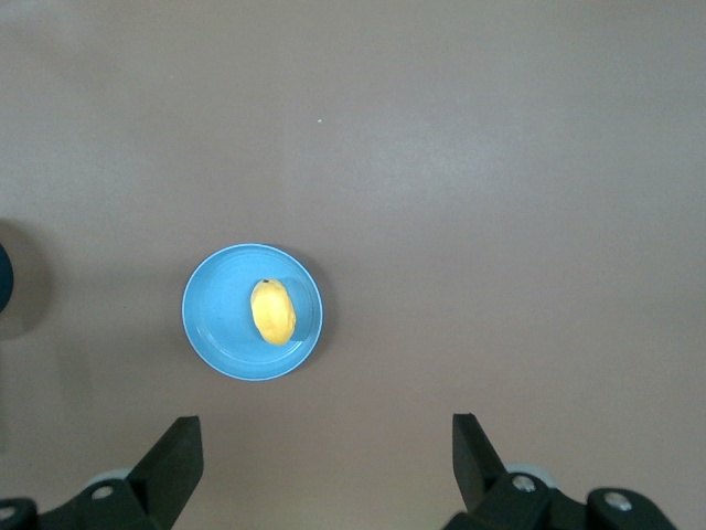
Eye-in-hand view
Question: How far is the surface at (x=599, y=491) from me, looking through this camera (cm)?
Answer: 10.1

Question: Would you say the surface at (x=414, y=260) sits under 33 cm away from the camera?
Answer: no

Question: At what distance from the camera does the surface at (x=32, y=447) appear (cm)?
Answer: 64.7

